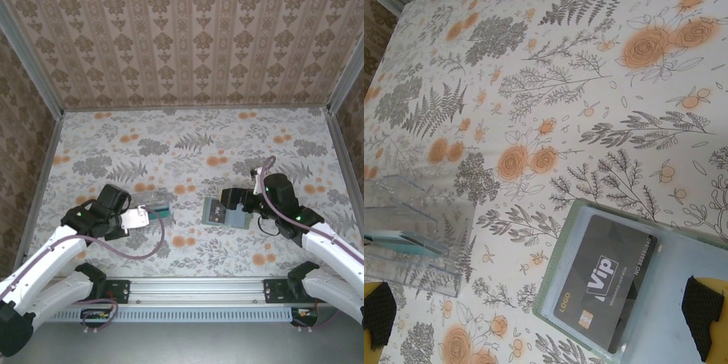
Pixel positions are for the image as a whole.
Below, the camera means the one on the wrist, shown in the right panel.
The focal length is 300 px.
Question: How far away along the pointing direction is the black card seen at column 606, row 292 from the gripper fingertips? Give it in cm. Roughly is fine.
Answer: 9 cm

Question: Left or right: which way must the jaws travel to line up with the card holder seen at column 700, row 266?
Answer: right

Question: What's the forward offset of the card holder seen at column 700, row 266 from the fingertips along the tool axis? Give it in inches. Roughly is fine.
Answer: 3 in

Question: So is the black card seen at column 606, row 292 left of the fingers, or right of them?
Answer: right

